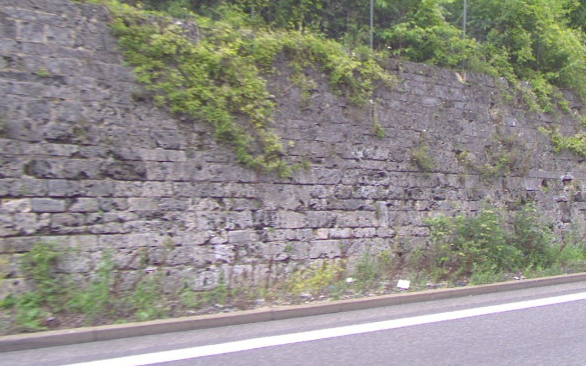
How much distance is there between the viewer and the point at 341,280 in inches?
308

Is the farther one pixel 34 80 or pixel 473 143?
pixel 473 143

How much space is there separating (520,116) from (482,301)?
17.9 feet

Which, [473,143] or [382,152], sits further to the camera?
[473,143]

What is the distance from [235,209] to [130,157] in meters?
1.56

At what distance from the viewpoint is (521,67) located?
1241cm

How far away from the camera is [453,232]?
9.61 m

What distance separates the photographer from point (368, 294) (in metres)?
7.44

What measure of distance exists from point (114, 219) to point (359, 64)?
195 inches

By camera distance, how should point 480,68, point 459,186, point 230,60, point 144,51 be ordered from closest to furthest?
point 144,51
point 230,60
point 459,186
point 480,68

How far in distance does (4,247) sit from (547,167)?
1037 cm

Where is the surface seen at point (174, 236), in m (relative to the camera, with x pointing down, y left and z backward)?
(0.67, 1.53, -7.14)

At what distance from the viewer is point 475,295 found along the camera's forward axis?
7.80 m

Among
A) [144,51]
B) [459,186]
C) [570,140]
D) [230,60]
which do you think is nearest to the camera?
[144,51]

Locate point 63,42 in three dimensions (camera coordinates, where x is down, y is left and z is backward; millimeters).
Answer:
(-1724, 2924, -7104)

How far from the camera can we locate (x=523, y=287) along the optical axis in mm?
8573

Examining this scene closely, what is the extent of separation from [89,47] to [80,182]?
1.75m

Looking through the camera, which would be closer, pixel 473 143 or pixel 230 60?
pixel 230 60

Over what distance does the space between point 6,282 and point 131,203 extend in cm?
165

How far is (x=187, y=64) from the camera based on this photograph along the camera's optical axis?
25.8 feet

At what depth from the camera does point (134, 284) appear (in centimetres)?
665

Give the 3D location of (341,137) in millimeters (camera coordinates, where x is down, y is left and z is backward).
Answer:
(-709, -802, -8967)

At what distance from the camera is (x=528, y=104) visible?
38.6 feet
